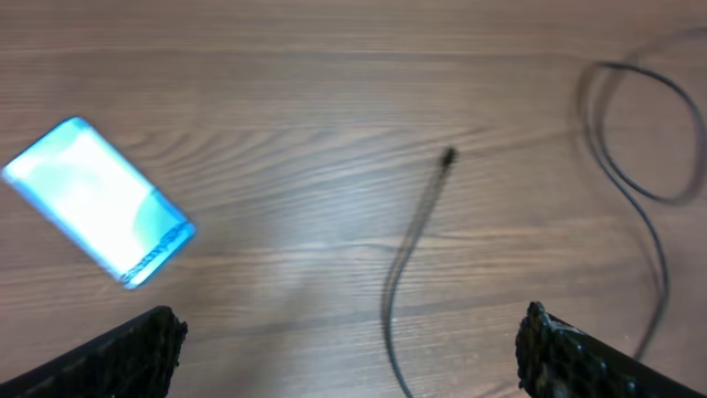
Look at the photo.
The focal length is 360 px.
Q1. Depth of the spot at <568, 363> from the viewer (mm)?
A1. Approx. 77 mm.

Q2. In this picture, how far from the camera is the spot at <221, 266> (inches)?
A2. Approx. 13.5 in.

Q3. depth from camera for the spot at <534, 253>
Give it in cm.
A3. Approx. 41.3 cm.

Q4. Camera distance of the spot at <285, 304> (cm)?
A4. Approx. 35.0 cm.

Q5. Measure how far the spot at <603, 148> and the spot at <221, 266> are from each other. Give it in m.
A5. Approx. 0.480 m.

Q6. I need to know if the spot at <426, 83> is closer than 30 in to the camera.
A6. Yes.

